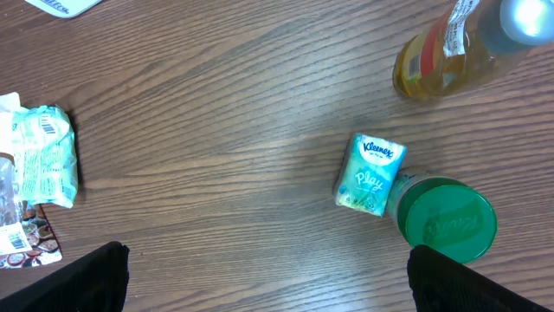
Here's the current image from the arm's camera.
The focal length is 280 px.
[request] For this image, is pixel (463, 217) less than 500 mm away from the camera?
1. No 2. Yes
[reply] 2
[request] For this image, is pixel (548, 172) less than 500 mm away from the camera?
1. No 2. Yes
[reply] 2
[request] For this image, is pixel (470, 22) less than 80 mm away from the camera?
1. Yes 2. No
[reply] 2
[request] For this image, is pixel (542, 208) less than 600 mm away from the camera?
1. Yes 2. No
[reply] 1
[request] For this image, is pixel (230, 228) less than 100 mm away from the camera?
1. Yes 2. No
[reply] 2
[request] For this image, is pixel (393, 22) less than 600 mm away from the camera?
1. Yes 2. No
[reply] 1
